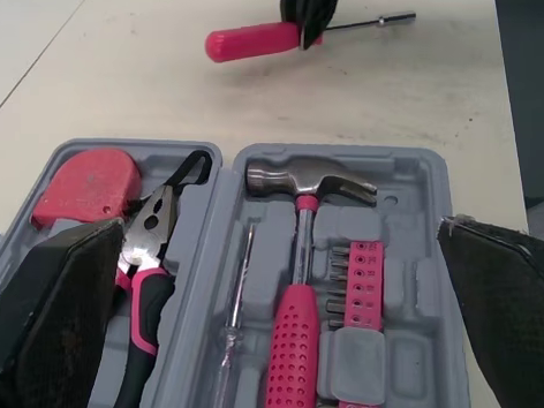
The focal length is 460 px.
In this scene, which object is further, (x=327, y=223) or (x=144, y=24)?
(x=144, y=24)

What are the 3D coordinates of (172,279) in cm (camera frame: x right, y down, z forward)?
(-5.3, 4.0, 23.9)

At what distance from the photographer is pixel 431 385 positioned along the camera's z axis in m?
0.201

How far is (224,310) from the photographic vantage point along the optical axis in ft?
0.718

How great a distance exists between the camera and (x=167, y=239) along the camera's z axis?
24.6 centimetres

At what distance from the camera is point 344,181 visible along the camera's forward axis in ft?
0.831

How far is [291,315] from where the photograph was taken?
211 mm

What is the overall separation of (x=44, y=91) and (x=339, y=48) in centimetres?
25.2

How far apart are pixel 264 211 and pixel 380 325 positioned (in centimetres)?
8.7

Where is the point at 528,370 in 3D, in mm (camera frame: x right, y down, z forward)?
(39, 26, 73)

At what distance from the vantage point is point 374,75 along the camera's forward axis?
1.102 ft

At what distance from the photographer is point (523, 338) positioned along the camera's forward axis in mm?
74

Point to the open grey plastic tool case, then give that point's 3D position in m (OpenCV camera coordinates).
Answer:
(424,174), at (0.083, -0.016, 0.252)

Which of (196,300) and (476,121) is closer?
(196,300)

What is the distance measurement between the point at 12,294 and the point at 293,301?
16.2 centimetres

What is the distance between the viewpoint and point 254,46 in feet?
1.027

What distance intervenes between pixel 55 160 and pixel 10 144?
8.1 centimetres

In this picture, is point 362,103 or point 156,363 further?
point 362,103
